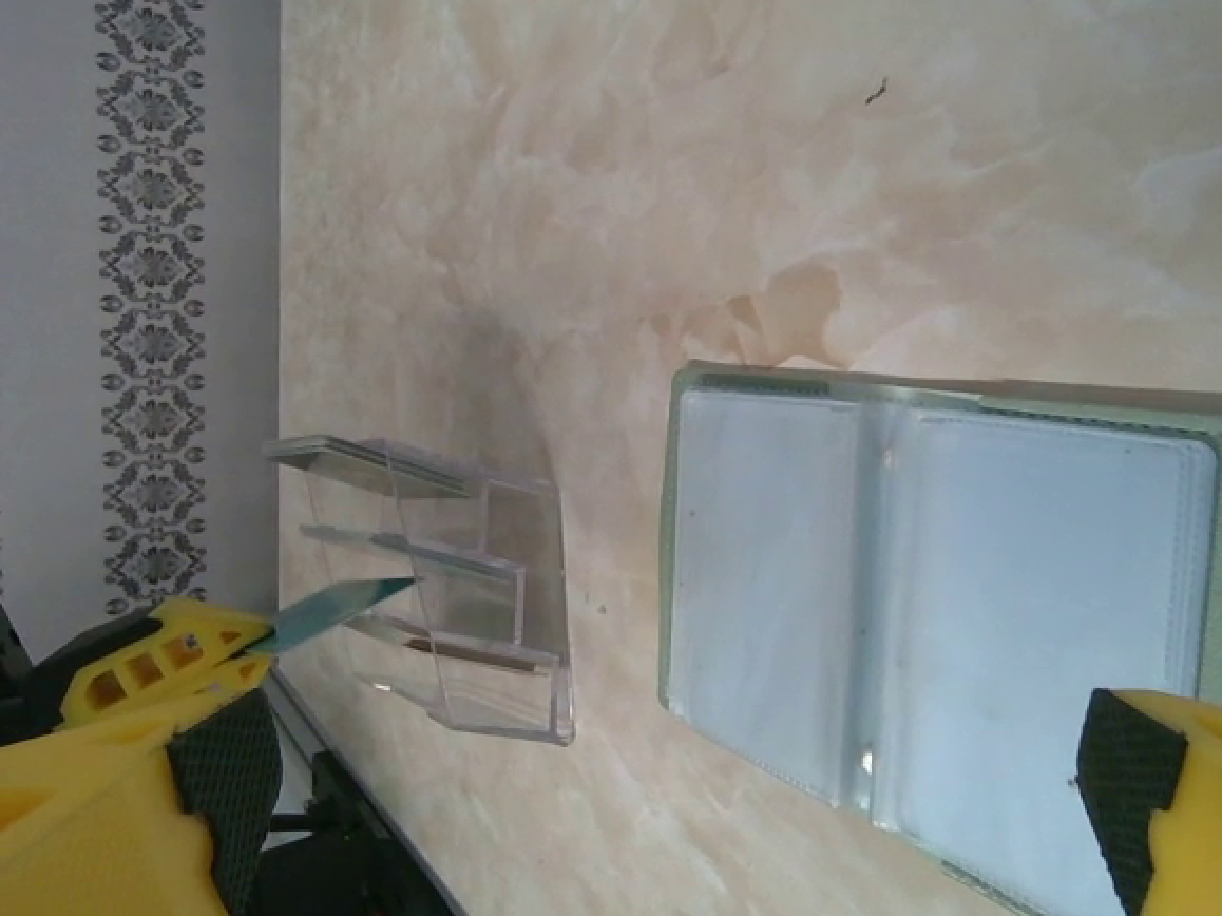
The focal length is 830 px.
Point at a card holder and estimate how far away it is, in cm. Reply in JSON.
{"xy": [929, 600], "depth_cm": 17.9}
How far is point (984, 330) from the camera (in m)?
0.17
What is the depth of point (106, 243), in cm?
61.7
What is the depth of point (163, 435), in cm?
65.4
